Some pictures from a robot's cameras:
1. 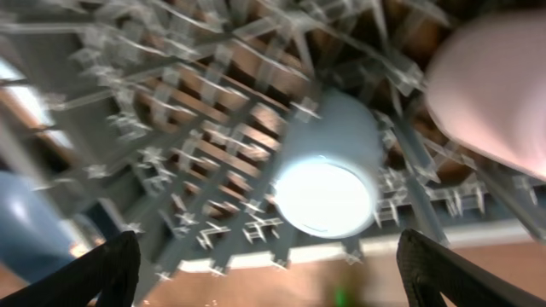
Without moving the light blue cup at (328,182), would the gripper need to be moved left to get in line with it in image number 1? no
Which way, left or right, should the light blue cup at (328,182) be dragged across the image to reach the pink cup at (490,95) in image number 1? right
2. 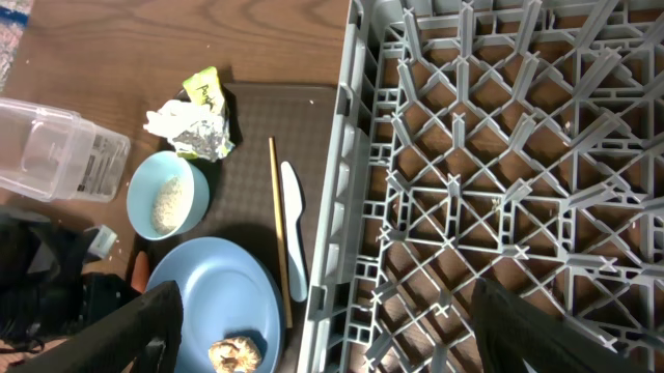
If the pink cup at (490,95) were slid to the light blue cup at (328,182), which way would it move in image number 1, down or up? down
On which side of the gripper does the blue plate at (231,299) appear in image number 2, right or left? left
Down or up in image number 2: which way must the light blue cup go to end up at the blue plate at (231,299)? down
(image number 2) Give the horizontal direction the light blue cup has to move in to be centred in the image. right
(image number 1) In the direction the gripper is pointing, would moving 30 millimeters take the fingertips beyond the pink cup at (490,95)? no
